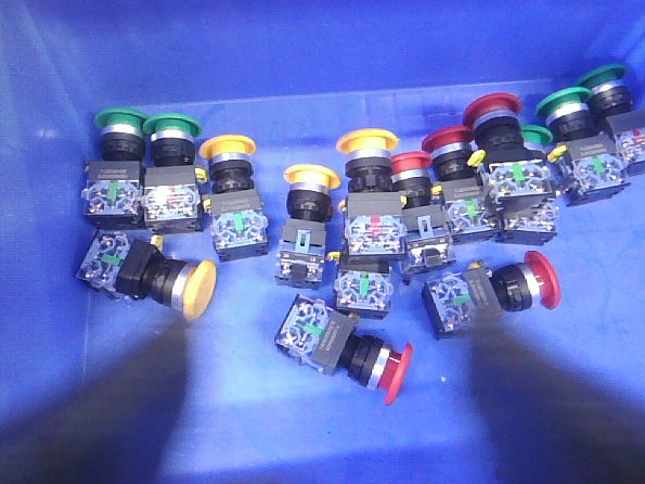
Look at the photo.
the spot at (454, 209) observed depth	0.351 m.
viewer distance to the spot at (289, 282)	0.345 m.
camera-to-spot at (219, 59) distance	0.352 m.
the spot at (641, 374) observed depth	0.342 m.
